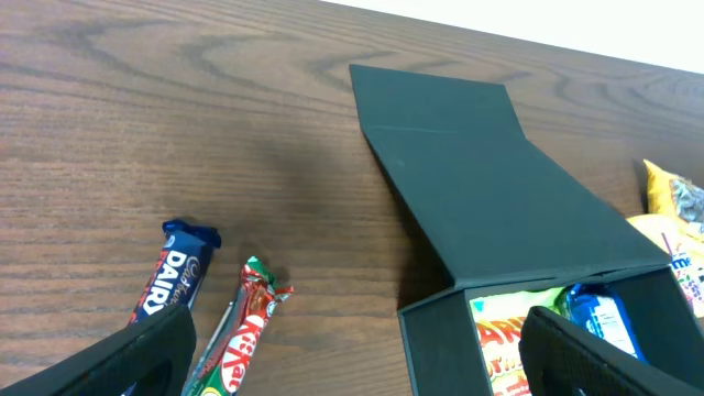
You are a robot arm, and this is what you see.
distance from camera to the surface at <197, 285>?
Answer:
Around 0.222 m.
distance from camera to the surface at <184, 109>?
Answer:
Around 0.283 m.
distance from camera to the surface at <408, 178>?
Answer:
Around 0.279 m.
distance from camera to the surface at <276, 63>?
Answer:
Around 0.336 m.
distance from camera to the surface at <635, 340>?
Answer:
Around 0.273 m.
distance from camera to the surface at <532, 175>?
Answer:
Around 0.333 m.
